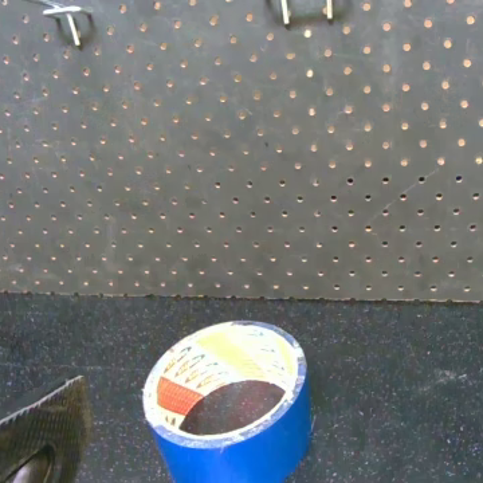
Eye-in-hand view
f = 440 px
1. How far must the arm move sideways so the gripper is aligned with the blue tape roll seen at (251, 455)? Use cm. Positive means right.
-2.2
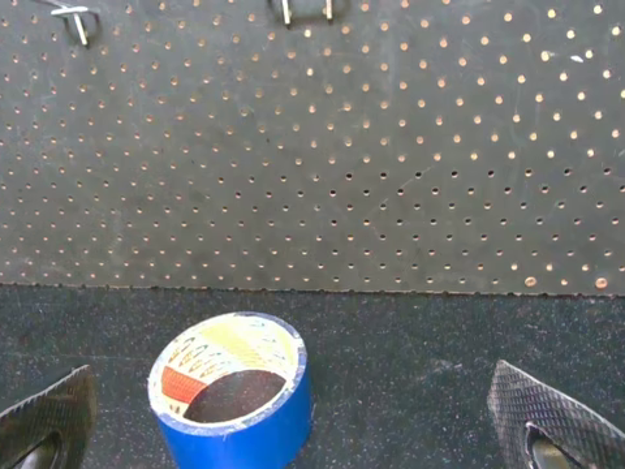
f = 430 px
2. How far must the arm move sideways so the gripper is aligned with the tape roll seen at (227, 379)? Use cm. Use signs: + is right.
-4.8
